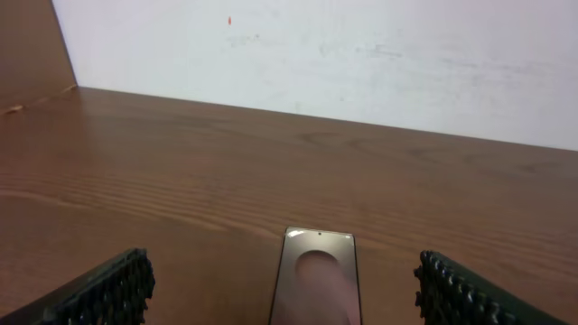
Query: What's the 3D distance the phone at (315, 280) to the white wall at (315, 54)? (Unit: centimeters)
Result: 42
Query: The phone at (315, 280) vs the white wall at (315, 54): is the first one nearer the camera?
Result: yes
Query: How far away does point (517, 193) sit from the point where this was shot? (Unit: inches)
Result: 17
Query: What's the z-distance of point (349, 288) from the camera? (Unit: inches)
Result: 11
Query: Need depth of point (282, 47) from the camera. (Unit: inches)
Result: 22
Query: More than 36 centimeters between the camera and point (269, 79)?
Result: yes
